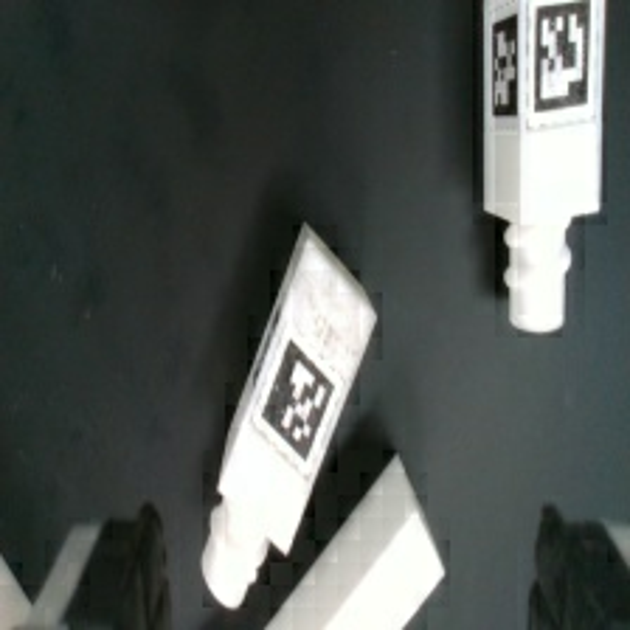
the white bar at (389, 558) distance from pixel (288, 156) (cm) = 10
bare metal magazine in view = no
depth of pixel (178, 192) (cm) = 18
